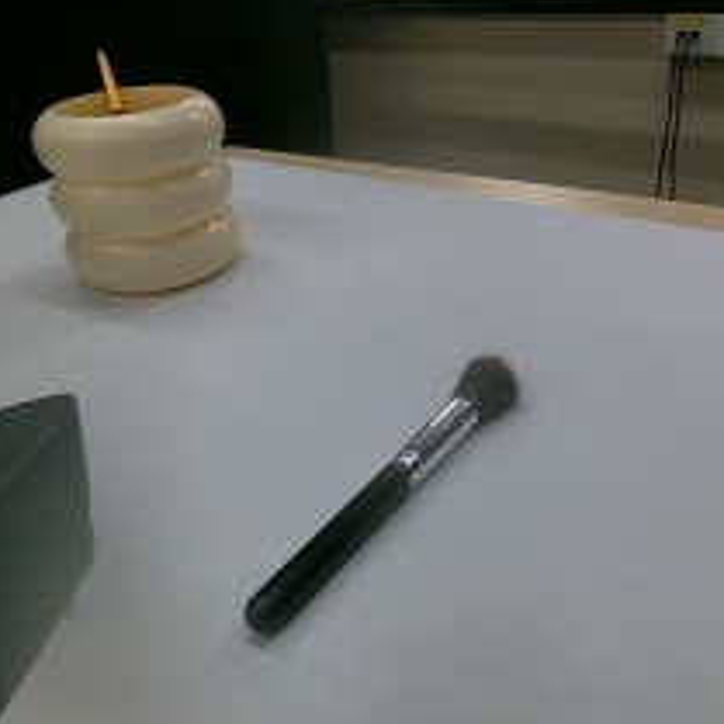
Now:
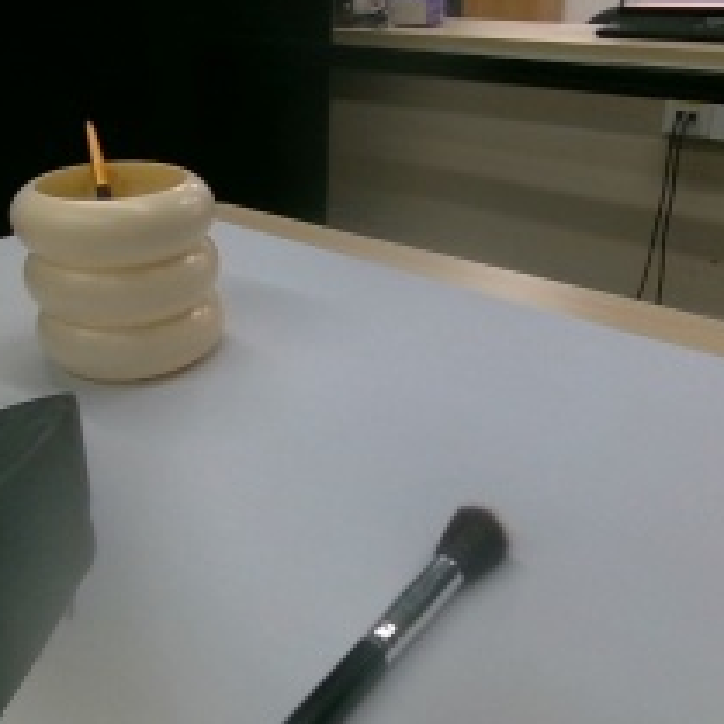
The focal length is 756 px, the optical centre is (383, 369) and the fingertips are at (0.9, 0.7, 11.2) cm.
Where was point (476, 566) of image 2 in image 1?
[490, 407]
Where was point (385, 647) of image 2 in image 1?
[409, 471]
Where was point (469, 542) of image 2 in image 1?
[483, 384]
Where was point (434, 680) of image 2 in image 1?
[450, 514]
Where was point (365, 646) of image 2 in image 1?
[390, 471]
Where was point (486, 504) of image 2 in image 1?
[500, 353]
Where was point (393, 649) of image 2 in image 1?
[417, 473]
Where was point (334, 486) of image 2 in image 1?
[354, 358]
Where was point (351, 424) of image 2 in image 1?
[368, 309]
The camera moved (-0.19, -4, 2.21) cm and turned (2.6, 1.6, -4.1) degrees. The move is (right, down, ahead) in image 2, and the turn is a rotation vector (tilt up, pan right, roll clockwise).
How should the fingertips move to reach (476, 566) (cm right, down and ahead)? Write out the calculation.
Match in image 1: (490, 407)
Lens distortion: small
With the camera's turn undone = (490, 407) rotated by (-2.6, -1.6, 4.1) degrees = (465, 448)
Parallax in y = 448 - 566 = -118 px
Pixels from centre = 448 - 369 = 79 px
Depth = (focal length * move down - pixels from centre * move ahead) / parallax = (756 * (-4) - 79 * 2.21) / (-118) = (-3024 - 174.59) / (-118) = -3198.59 / (-118) = 27.1 cm
Right of the camera = (x - centre x) * depth / focal length = (476 - 383) * 27.1 / 756 = 3.3 cm
Down from the camera = (y - centre y) * depth / focal length = (566 - 369) * 27.1 / 756 = 7.1 cm
From the fingertips = (right, down, depth) - fingertips = (3.3, 7.1, 27.1) - (0.9, 0.7, 11.2) = (2.4, 6.4, 15.9) cm
Between the fingers? no
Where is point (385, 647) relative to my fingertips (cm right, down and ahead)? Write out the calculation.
Match in image 1: (409, 471)
Lens distortion: small
With the camera's turn undone = (409, 471) rotated by (-2.6, -1.6, 4.1) degrees = (379, 507)
Parallax in y = 507 - 647 = -140 px
Pixels from centre = 507 - 369 = 138 px
Depth = (focal length * move down - pixels from centre * move ahead) / parallax = (756 * (-4) - 138 * 2.21) / (-140) = (-3024 - 304.98) / (-140) = -3328.98 / (-140) = 23.8 cm
Right of the camera = (x - centre x) * depth / focal length = (385 - 383) * 23.8 / 756 = 0.1 cm
Down from the camera = (y - centre y) * depth / focal length = (647 - 369) * 23.8 / 756 = 8.8 cm
From the fingertips = (right, down, depth) - fingertips = (0.1, 8.8, 23.8) - (0.9, 0.7, 11.2) = (-0.8, 8.1, 12.6) cm
Between the fingers? no
